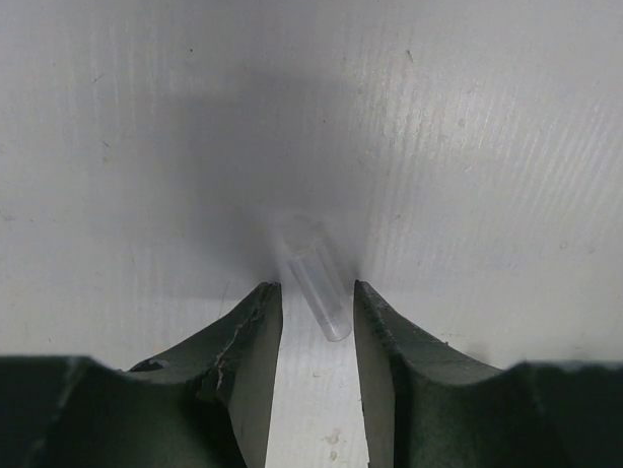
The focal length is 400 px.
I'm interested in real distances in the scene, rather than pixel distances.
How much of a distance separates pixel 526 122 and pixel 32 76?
0.496 feet

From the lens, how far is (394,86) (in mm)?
122

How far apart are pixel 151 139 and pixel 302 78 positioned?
5.1 cm

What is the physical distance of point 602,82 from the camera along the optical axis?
123mm

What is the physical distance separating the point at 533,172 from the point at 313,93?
0.080 metres

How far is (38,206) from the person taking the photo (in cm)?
13.3

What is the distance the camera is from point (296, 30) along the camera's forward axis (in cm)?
11.4

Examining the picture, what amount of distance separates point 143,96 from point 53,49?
1.04 inches

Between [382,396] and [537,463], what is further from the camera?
[382,396]

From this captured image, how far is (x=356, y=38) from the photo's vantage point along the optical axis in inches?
4.55

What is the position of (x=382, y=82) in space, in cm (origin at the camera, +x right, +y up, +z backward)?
(2.1, 4.6, -12.1)

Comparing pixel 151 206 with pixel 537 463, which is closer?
pixel 537 463

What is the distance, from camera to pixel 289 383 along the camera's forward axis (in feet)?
0.561

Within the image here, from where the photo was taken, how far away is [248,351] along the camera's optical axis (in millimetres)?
83

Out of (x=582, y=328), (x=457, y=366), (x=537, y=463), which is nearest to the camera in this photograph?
(x=537, y=463)

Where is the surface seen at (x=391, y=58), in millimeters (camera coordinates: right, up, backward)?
(24, 52, -118)

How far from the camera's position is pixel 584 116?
127 millimetres

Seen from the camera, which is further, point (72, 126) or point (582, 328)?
point (582, 328)

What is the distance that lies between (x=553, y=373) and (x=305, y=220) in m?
0.110

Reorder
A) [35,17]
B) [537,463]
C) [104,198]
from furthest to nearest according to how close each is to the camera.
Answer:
[104,198] → [35,17] → [537,463]

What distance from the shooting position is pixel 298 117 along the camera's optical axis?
12.4cm

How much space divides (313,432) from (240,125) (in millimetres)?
143

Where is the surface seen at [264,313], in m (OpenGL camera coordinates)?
(-0.013, -0.022, -0.109)
